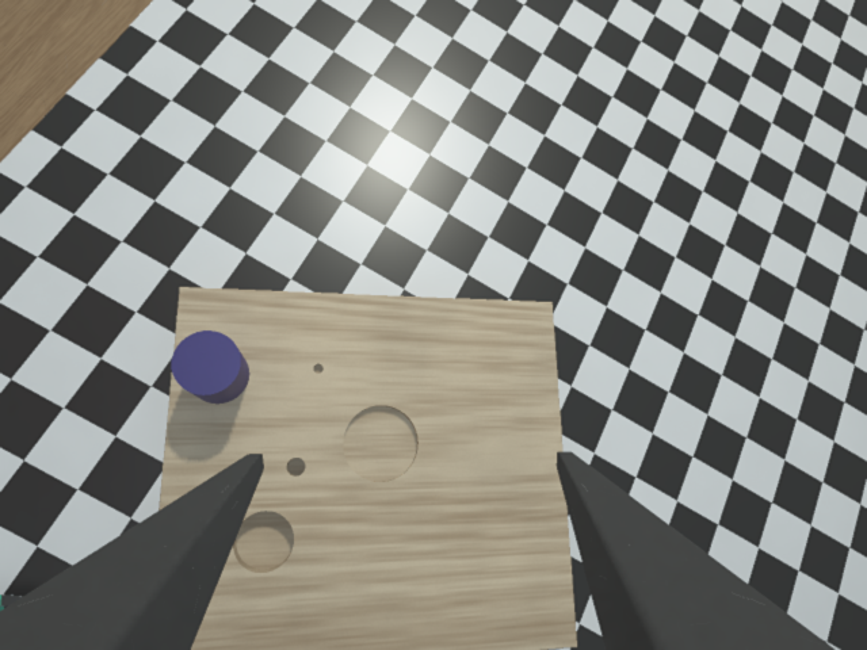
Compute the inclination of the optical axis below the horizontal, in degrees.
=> 72
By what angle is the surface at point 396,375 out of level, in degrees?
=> 0
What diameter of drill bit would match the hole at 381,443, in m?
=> 0.04
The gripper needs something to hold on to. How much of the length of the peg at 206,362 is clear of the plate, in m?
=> 0.04
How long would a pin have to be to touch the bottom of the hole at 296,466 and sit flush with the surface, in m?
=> 0.01
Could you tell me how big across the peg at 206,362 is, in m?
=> 0.03
